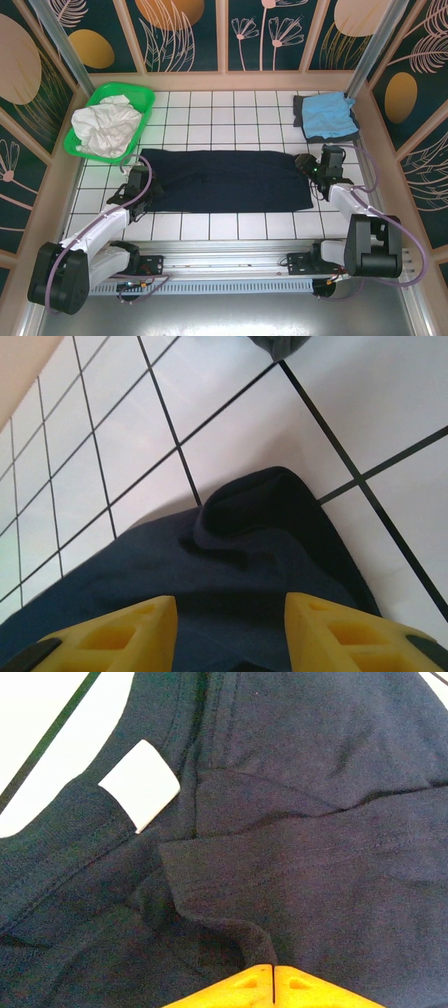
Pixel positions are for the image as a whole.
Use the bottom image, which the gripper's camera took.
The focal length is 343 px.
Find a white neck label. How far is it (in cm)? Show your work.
Location: (140, 786)
Endpoints: (118, 762), (162, 807)
Size in the image = sqrt((162 - 118)^2 + (807 - 762)^2) = 63 px
Physical size ≈ 2.5 cm
Distance from the camera = focal length * physical size / size in the image = 343 * 2.5 / 63 = 13.6 cm
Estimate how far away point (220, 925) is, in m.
0.129
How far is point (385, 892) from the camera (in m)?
0.156
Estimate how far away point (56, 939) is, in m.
0.121
